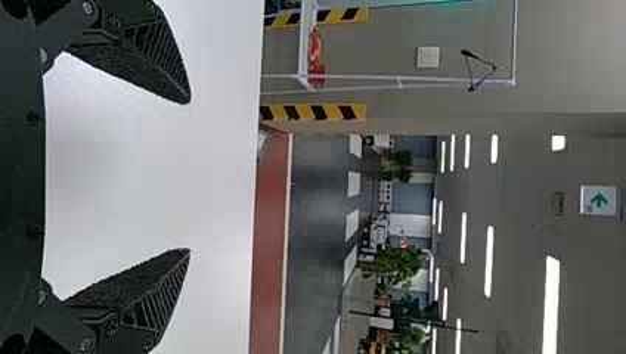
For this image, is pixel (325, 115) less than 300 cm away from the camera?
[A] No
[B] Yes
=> B
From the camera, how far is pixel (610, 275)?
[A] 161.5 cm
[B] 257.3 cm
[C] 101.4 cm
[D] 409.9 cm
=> B
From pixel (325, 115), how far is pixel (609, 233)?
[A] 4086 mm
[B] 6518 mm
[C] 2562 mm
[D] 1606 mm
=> C
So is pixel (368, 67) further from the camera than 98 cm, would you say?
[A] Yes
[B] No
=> A
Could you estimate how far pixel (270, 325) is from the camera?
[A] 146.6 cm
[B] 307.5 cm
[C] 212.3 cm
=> B
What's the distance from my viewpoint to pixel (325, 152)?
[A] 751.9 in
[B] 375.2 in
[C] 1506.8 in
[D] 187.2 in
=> D
